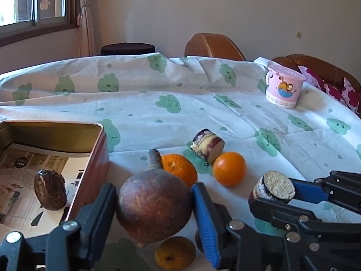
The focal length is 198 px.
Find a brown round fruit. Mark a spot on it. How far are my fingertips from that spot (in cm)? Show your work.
Where the fingertips would meet: pixel (153, 188), depth ≈ 13.1 cm
Brown round fruit: pixel (154, 204), depth ≈ 9.6 cm
Ahead = object depth - fingertip depth = 9.6 - 13.1 = -3.5 cm
Right of the fingertips ≈ 0.1 cm
Down from the fingertips ≈ -0.1 cm
Straight-line distance = √(ahead² + right² + down²) = √((-3.5)² + 0.1² + (-0.1)²) = 3.5 cm
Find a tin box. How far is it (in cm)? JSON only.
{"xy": [95, 149], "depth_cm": 16.6}
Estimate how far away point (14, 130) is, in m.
0.208
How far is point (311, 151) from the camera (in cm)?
25.1
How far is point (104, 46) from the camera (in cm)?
198.9
